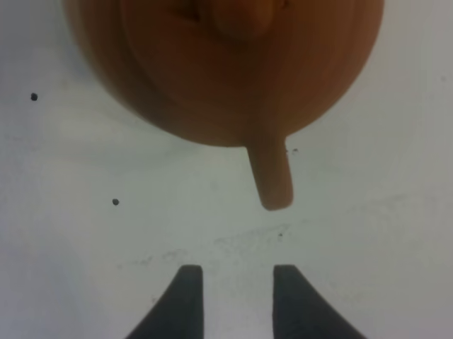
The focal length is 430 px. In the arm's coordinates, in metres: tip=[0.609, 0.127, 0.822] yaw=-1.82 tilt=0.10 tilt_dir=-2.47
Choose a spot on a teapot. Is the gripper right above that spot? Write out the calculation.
Teapot: at (226, 63)
Going straight down, the gripper lands at: (221, 157)
Error right in the image ≈ -0.002 m
Error up in the image ≈ 0.058 m
Image right, in the arm's axes = (cos(yaw), sin(yaw)) = (cos(-1.82), sin(-1.82)) = (-0.247, -0.969)
Image up, in the arm's axes = (-sin(yaw), cos(yaw)) = (0.969, -0.247)
Move = error right · image right + error up · image up = -0.002 · (-0.247, -0.969) + 0.058 · (0.969, -0.247) = (0.057, -0.012) m
New position = tip + move = (0.609, 0.127) + (0.057, -0.012) = (0.666, 0.115) m
Distance to move = √(0.057² + (-0.012)²) = 0.058 m
Lined up (within 0.02 m)? 0.058 ≥ 0.02, so no
